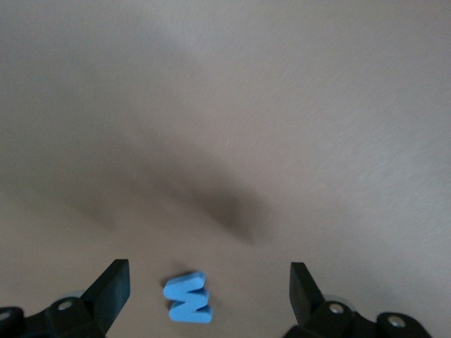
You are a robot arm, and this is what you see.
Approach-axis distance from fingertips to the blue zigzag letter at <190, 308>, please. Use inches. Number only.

1.3

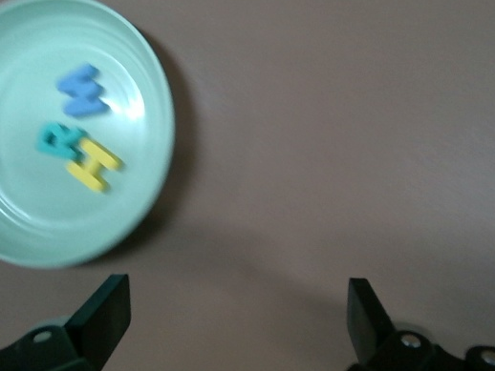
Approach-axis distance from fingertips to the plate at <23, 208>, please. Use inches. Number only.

4.9

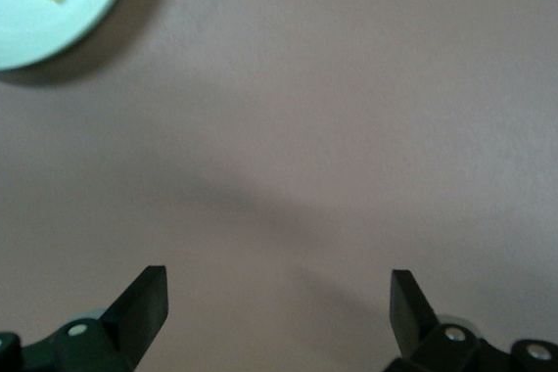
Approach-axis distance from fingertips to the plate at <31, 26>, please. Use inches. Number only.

3.8

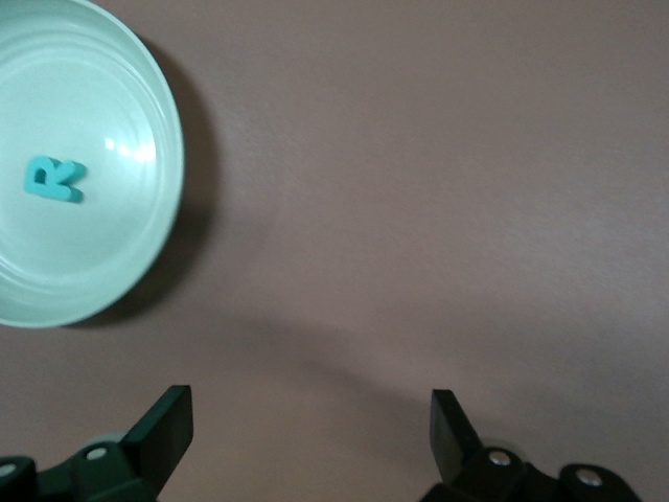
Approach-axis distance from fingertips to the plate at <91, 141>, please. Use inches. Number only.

4.0

